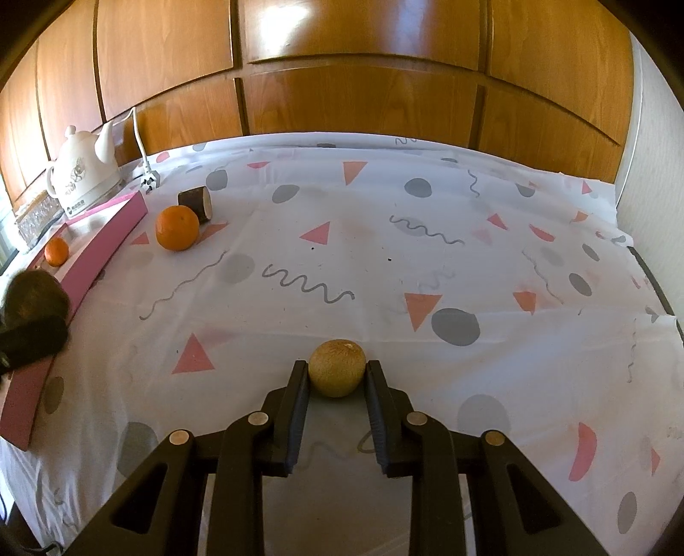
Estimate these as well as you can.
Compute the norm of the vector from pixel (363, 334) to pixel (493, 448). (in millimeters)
92
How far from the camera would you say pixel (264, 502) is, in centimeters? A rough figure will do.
8
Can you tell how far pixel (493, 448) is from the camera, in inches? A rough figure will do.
2
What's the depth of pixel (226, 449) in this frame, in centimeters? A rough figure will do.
6
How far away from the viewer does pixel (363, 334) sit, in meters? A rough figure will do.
0.14
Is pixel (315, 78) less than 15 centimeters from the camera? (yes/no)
No.
